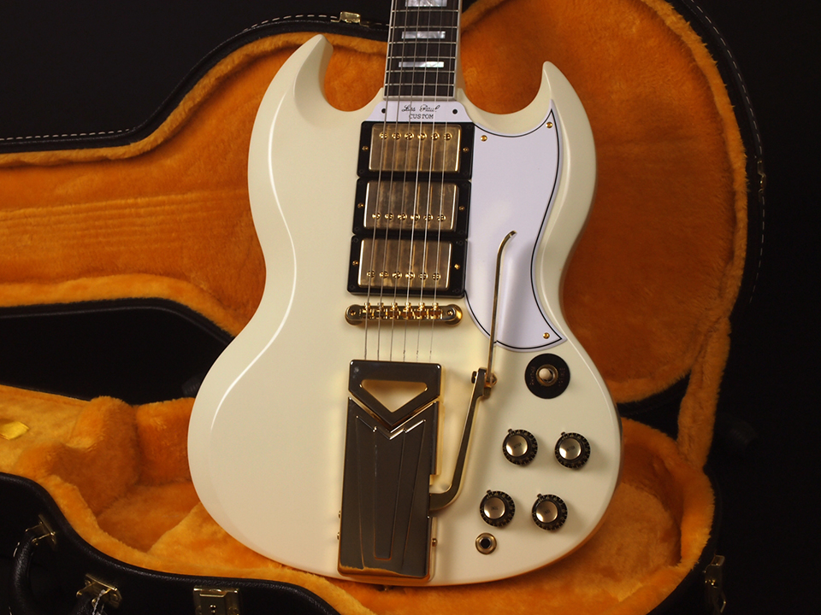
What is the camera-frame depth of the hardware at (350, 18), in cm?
133.5
